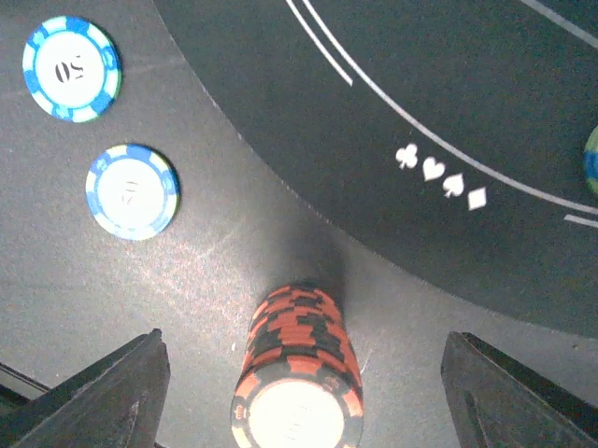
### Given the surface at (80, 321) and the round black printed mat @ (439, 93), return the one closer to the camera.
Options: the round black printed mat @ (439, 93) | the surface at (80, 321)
the round black printed mat @ (439, 93)

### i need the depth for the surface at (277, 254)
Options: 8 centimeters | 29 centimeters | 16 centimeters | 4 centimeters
16 centimeters

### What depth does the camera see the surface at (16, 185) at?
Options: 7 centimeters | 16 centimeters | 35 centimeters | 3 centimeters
16 centimeters

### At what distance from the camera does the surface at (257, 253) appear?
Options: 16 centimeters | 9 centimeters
16 centimeters

